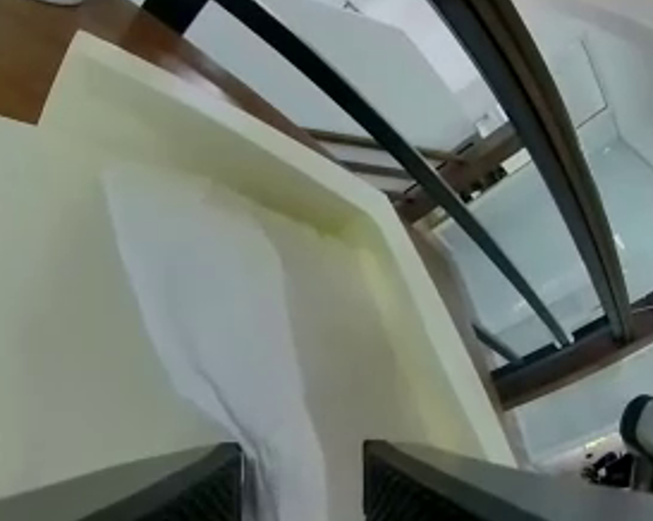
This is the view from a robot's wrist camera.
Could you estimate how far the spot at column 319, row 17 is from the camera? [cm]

about 155.1 centimeters

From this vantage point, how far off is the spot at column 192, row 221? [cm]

about 17.2 centimeters

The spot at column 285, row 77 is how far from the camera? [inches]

about 65.2 inches

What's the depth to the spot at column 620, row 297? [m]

about 0.868 meters

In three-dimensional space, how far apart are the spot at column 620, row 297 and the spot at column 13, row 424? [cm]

about 121.4 centimeters

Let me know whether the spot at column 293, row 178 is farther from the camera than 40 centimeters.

no

